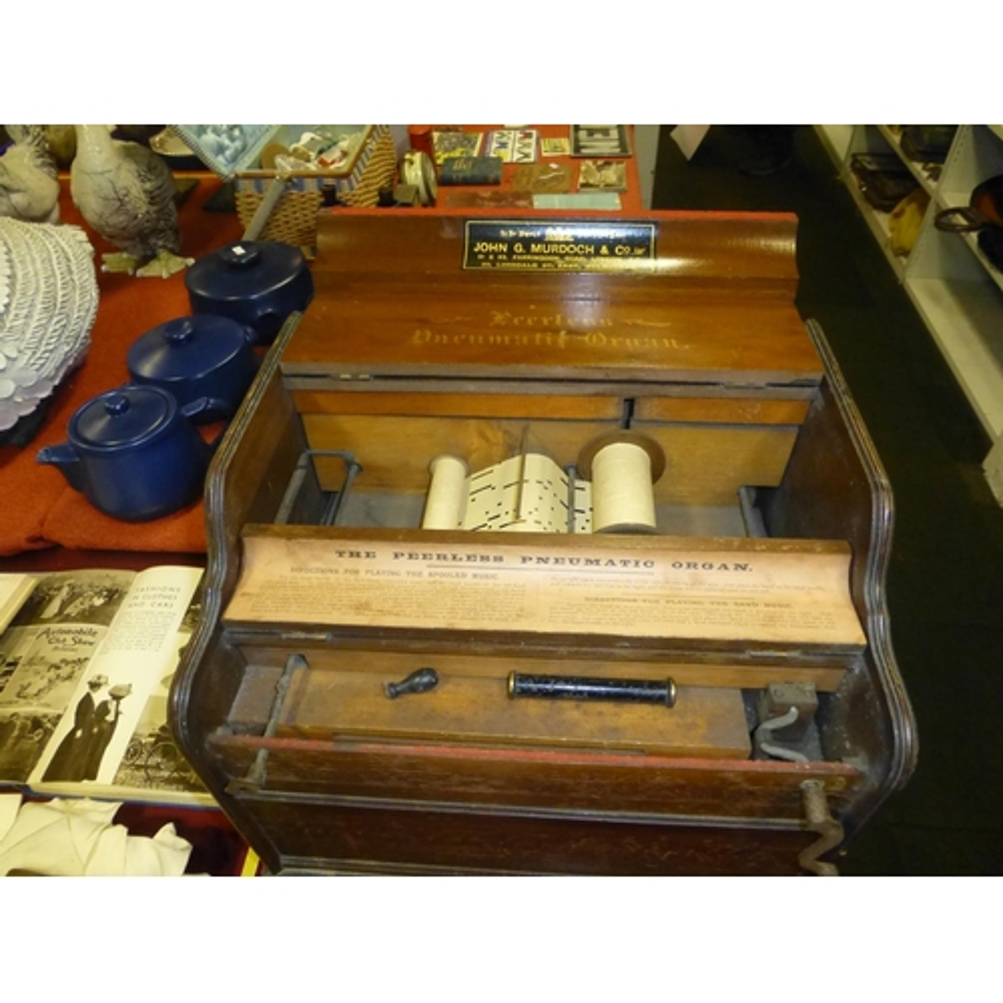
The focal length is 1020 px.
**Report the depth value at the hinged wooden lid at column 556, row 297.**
Close to 86.8 cm.

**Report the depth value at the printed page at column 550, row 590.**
Close to 68.8 cm.

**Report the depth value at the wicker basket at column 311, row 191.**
Close to 111.2 cm.

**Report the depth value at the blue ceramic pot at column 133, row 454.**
Close to 80.4 cm.

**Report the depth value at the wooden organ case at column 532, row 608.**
Close to 68.0 cm.

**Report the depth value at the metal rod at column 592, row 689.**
Close to 69.1 cm.

